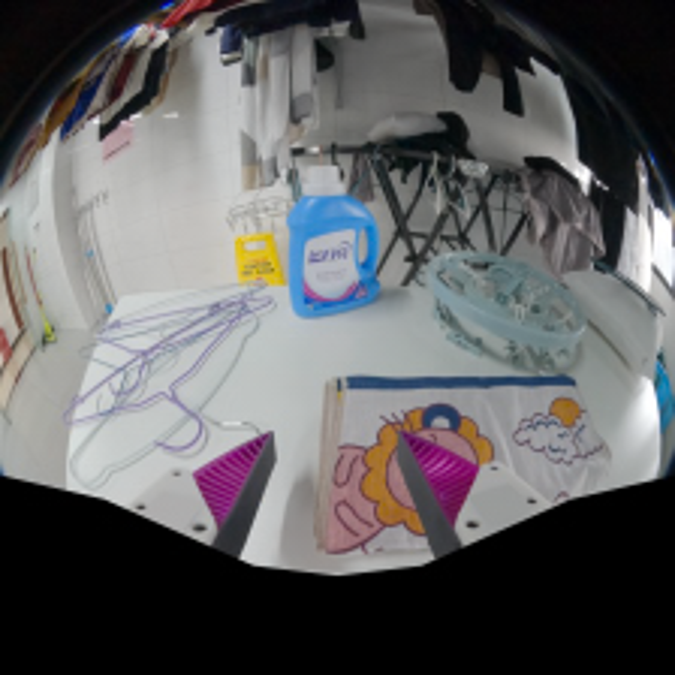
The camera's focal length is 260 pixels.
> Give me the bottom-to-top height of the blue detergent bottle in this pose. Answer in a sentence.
It stands 0.214 m high.
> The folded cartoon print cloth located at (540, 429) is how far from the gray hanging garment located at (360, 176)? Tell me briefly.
About 1.110 m.
